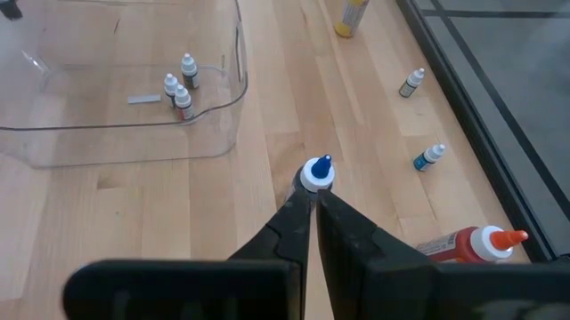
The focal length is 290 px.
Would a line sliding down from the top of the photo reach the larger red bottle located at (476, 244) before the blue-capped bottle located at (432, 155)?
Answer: No.
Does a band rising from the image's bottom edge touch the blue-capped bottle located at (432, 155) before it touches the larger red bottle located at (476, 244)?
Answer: No.
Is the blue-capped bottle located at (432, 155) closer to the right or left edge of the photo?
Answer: Right.
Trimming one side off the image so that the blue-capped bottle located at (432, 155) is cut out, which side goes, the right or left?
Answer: Right.
